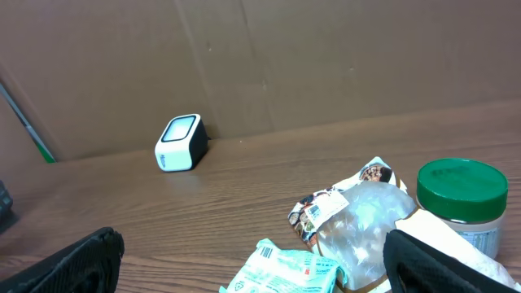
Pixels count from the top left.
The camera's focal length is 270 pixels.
Estimate how far the teal packet at x=285, y=273 lies from the scanner at x=180, y=142 in the physical scene.
Answer:
38.2 cm
Okay, the teal packet at x=285, y=273 versus the scanner at x=180, y=142: which one's closer to the camera?
Answer:
the teal packet
Please work out how wide the scanner at x=180, y=142 is.
Answer:
12.0 cm
